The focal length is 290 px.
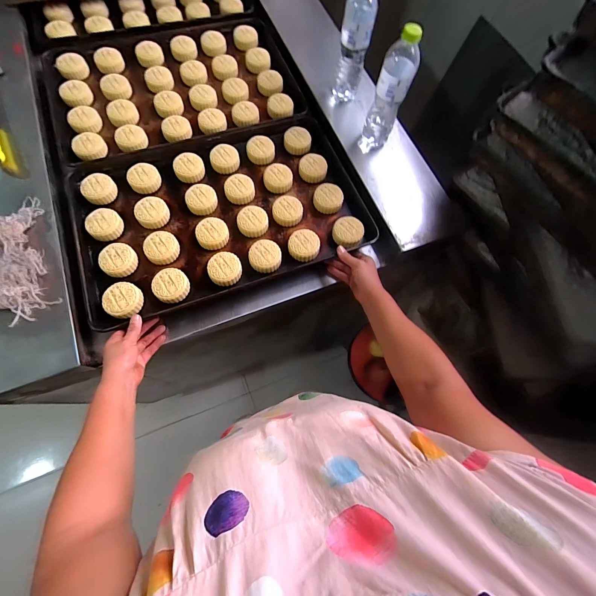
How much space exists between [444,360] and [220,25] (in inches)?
41.34

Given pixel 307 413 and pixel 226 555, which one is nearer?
pixel 226 555

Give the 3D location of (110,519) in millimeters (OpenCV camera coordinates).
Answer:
(-197, 232, 308)

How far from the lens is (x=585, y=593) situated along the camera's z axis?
0.154 m

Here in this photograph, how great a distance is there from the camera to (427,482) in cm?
22.5

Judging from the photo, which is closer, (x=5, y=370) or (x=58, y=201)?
(x=5, y=370)

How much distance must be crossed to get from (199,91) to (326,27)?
0.453 meters

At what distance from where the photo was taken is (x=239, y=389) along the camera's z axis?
1377 mm

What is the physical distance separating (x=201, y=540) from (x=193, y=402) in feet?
4.082

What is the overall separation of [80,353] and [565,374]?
3.570ft

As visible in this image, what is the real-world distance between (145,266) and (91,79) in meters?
0.571

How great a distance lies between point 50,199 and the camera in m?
0.612

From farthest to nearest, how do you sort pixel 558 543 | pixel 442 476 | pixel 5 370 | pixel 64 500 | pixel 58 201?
pixel 58 201 → pixel 5 370 → pixel 64 500 → pixel 442 476 → pixel 558 543

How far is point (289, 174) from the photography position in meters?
0.681

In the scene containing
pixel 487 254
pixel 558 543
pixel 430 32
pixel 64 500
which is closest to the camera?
pixel 558 543

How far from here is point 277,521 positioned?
8.84 inches

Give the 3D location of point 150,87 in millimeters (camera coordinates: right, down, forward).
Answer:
(-380, -543, 755)

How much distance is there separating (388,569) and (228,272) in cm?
49.3

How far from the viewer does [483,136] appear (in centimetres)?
64.7

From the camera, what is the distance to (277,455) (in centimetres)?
29.5

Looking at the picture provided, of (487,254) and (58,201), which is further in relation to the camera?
(487,254)

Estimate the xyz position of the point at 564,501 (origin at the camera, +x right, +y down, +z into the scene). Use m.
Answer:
(0.176, 0.135, 0.194)

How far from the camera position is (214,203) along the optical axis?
653 millimetres
